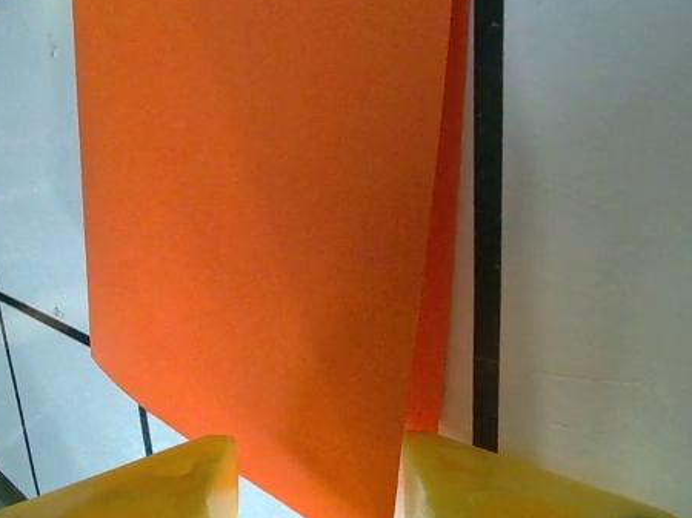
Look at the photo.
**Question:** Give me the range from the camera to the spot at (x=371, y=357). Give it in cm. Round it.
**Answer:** 10

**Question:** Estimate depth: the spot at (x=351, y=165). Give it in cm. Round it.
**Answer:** 9

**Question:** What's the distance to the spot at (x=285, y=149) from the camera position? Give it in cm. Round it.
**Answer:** 10

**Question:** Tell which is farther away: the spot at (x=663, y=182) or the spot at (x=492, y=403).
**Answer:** spot at (x=492, y=403)

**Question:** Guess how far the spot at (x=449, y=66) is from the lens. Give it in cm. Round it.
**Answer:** 8

